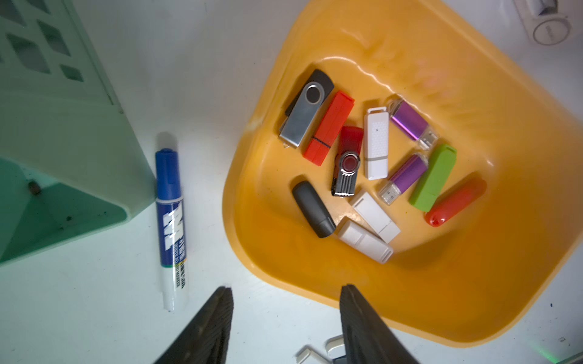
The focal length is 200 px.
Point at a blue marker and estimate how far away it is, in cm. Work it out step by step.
Location: (168, 201)
Edge pixels: (166, 148), (176, 309)
Size in pixels = sqrt((176 - 166)^2 + (309 - 148)^2) = 161 px
Real size ≈ 12.4 cm
Depth = focal length * real size / size in pixels = 200 * 12.4 / 161 = 15.4 cm
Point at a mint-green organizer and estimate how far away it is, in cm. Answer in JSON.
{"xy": [69, 146], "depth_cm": 9.9}
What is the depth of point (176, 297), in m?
0.167
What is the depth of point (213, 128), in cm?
15.5
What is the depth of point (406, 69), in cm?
14.1
